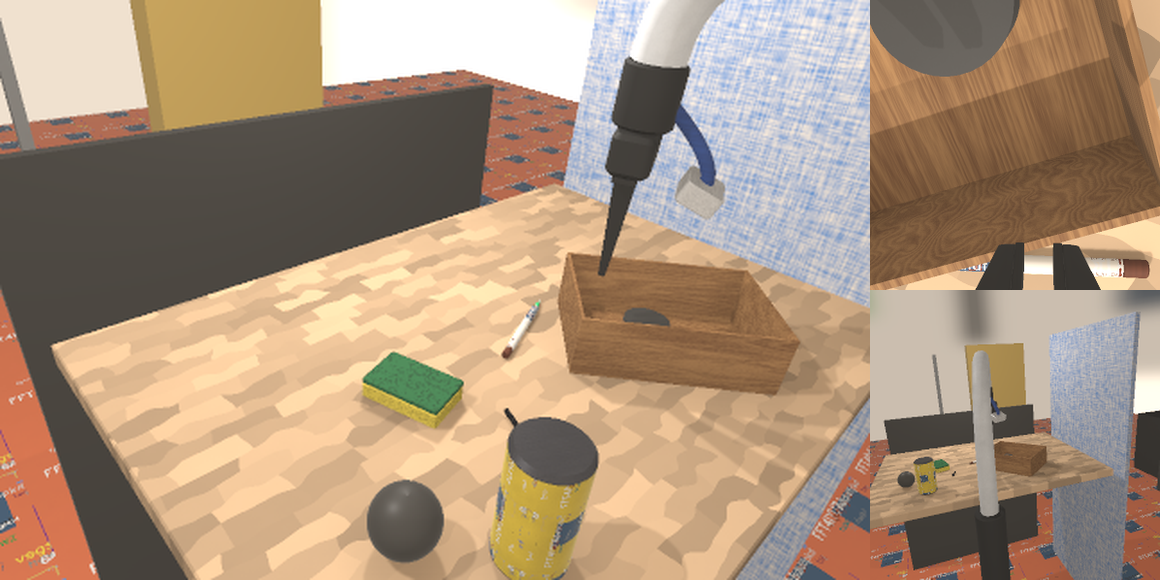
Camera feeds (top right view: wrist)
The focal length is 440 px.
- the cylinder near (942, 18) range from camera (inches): 6.4
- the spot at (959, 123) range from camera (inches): 8.8
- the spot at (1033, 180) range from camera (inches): 8.2
